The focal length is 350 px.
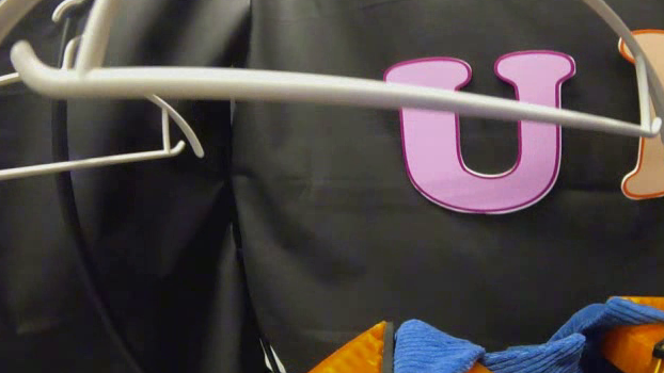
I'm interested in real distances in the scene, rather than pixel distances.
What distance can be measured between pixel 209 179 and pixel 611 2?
763mm

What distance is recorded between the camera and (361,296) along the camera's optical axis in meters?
0.547

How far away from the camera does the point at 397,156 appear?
52.4cm

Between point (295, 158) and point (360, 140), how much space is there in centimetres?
12.9

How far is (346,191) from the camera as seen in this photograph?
1.852 feet

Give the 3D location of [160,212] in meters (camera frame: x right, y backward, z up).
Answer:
(-0.286, -0.516, -0.051)

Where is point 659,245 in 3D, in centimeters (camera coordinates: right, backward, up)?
(46.2, -31.7, -11.1)

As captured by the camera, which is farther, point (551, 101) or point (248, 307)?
point (248, 307)

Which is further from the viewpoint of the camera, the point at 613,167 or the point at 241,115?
the point at 241,115

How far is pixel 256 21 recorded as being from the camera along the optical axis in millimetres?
676

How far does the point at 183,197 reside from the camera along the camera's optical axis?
557 millimetres

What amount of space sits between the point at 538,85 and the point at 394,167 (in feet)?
0.871

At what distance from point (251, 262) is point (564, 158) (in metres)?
0.577

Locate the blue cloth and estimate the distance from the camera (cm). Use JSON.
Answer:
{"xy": [464, 360], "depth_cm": 9.1}

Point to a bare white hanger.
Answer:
(316, 88)

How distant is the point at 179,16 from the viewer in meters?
0.538

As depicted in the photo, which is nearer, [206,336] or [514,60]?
[514,60]

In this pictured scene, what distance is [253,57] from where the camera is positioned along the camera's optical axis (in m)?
0.678

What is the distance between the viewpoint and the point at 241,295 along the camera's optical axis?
614 millimetres
